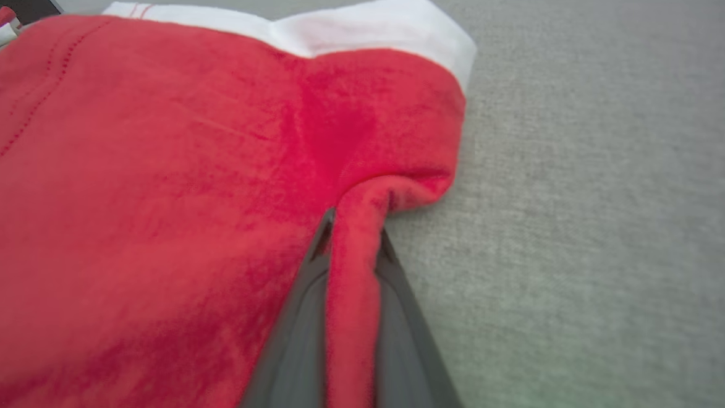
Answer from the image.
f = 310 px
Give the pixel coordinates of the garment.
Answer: (146, 196)
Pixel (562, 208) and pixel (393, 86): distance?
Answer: 63 mm
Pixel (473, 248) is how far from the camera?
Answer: 87 mm
